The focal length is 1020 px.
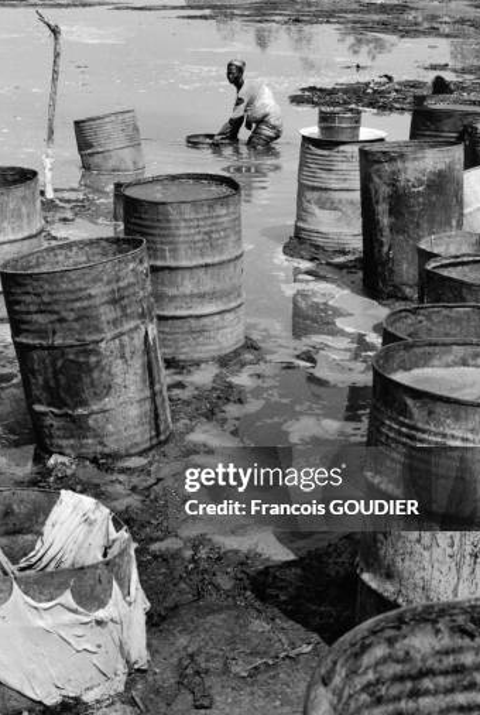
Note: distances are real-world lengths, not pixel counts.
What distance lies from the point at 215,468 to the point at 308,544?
735mm

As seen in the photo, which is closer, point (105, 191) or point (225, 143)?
point (105, 191)

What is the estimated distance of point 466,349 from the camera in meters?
3.48

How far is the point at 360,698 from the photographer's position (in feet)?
6.92

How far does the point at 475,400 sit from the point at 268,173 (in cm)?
835

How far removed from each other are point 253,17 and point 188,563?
110 ft

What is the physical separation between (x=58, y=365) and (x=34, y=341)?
0.15m

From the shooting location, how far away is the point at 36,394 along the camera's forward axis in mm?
4679

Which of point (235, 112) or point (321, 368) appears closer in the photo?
point (321, 368)

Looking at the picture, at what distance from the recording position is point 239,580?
395 centimetres

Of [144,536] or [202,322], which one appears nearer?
[144,536]

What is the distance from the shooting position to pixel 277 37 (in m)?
27.8

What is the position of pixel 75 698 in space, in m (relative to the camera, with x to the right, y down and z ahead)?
(-0.51, 1.06, 3.18)

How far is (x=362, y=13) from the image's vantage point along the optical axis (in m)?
37.8

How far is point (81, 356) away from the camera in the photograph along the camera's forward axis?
14.8 ft

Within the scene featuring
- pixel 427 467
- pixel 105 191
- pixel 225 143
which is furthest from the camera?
pixel 225 143

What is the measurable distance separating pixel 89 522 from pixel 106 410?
1.18 m

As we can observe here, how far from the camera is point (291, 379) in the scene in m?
5.81

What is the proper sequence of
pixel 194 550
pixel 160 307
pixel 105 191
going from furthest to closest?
pixel 105 191 → pixel 160 307 → pixel 194 550

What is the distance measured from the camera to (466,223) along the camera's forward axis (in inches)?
273

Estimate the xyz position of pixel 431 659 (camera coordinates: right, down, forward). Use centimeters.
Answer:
(40, 64, 216)

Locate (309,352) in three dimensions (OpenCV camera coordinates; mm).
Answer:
(426, -30, 6211)

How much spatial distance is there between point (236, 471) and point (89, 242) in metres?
1.36
